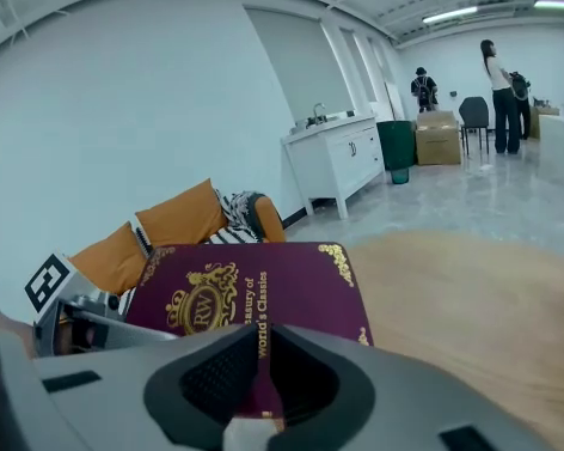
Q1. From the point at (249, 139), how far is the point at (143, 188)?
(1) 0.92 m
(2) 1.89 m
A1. (1)

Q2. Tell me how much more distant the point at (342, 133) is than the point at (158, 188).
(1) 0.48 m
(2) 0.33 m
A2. (2)

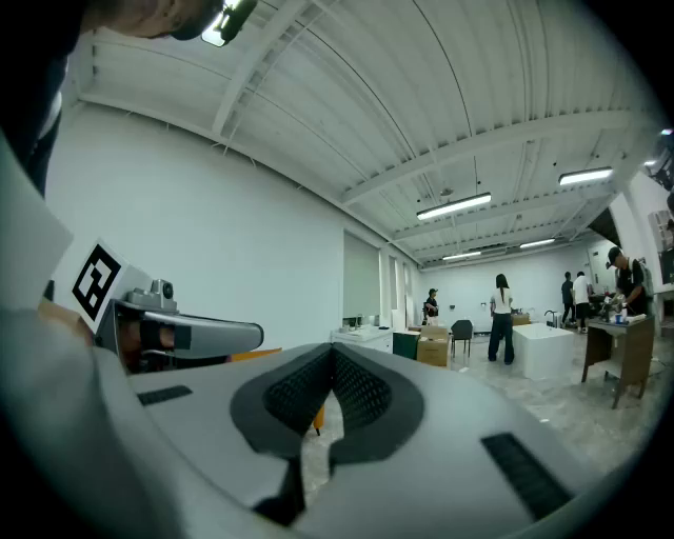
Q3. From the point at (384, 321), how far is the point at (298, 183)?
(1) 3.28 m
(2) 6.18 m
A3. (1)

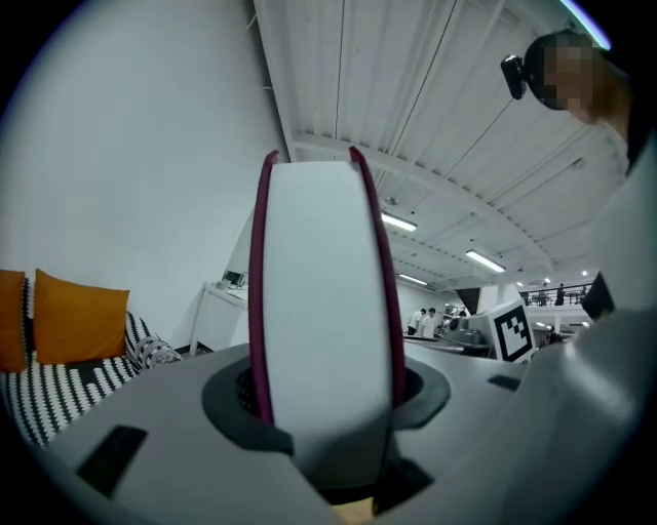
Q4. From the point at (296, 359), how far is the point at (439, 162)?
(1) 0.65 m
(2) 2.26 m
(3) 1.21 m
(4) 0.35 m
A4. (2)

